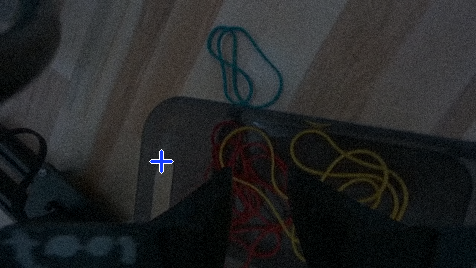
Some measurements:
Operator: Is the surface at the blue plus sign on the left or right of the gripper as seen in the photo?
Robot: left
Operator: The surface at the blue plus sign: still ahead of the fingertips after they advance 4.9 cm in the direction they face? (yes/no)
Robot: yes
